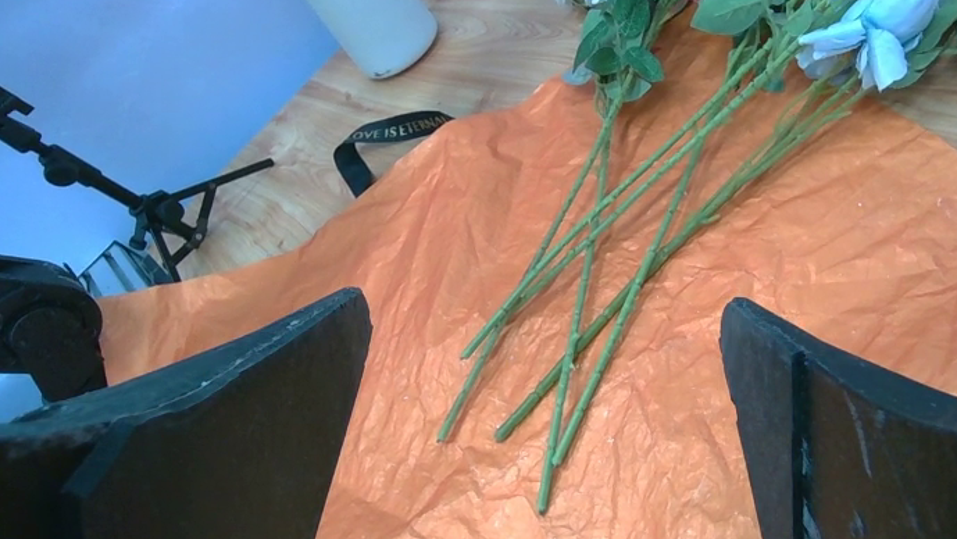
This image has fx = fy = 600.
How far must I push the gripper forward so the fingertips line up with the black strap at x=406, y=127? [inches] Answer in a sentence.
To be level with the black strap at x=406, y=127, the gripper must still advance 13.5 inches.
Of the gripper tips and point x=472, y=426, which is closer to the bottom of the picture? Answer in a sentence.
Point x=472, y=426 is closer to the bottom edge than the gripper tips.
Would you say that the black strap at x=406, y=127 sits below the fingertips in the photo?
No.
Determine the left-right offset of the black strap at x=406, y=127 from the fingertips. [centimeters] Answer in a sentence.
The side offset from the fingertips to the black strap at x=406, y=127 works out to 14.3 centimeters to the left.
